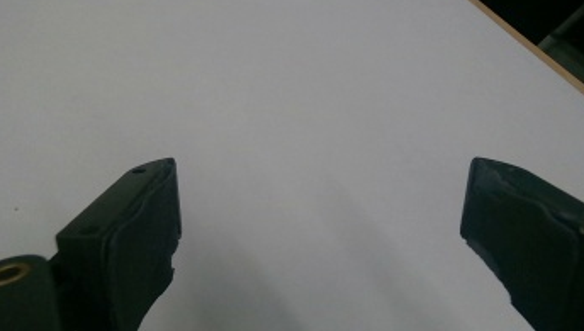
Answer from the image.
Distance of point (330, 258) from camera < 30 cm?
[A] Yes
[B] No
A
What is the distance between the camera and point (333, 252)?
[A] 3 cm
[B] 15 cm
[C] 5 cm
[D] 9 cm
B
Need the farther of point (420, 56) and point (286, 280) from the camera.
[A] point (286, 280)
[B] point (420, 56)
B
